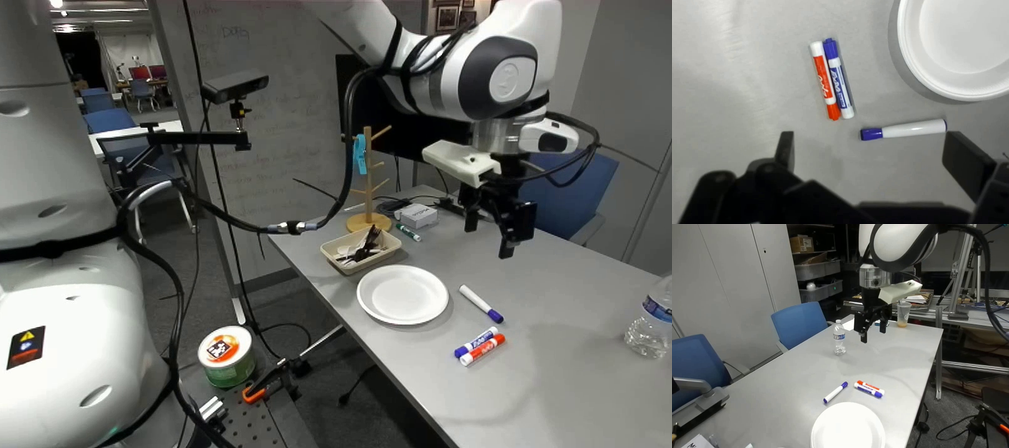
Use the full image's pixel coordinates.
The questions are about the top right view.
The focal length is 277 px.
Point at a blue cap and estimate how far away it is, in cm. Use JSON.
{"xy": [871, 134], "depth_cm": 42.3}
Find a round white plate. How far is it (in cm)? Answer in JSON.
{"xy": [977, 22], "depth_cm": 38.0}
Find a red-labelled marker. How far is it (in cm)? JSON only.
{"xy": [822, 76], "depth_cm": 39.3}
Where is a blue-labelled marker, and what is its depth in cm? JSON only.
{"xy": [840, 85], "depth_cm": 39.6}
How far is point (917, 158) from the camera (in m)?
0.457
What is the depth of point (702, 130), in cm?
44.4
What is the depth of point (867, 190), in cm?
47.9
